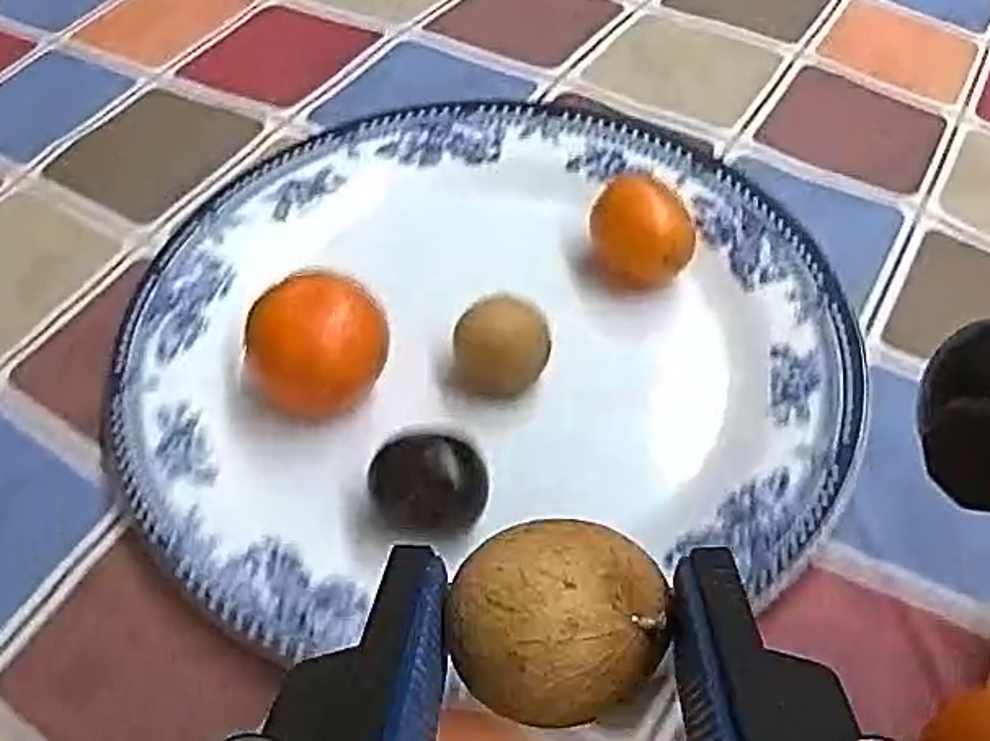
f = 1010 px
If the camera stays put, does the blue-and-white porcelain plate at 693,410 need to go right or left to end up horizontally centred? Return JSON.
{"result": "left"}
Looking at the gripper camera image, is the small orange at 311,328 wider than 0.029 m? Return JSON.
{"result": true}
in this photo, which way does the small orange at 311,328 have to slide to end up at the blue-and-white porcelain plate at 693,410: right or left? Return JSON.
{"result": "right"}
